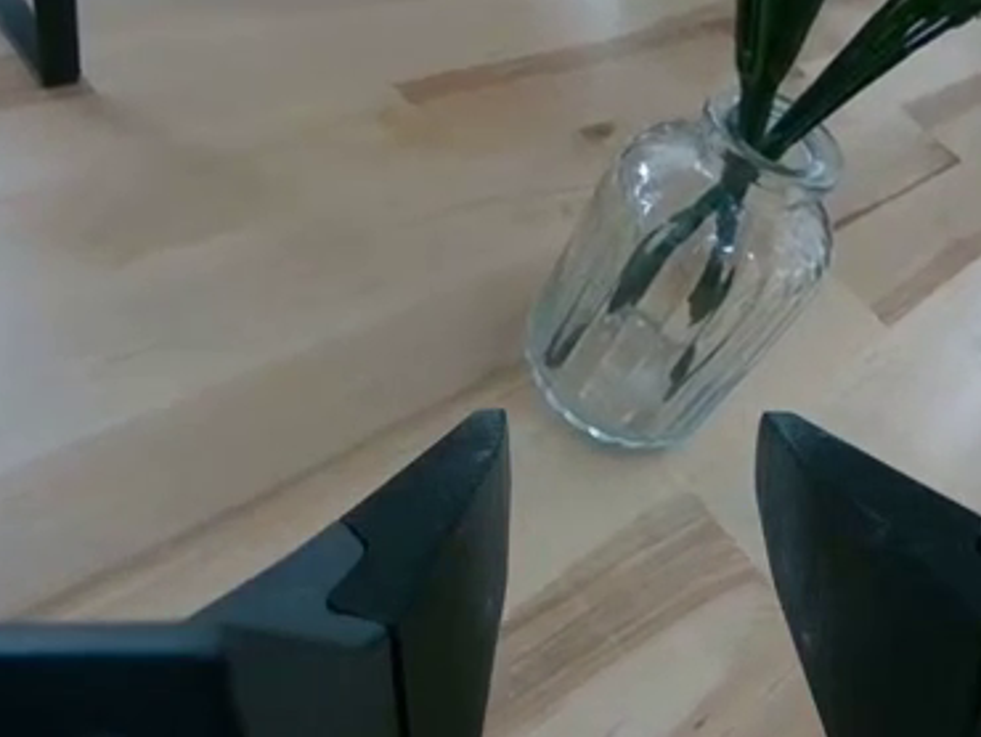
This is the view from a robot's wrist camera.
TCP to the vase at (690, 269) along tool axis:
9.4 centimetres
the vase at (690, 269) horizontal side vs hand:
right
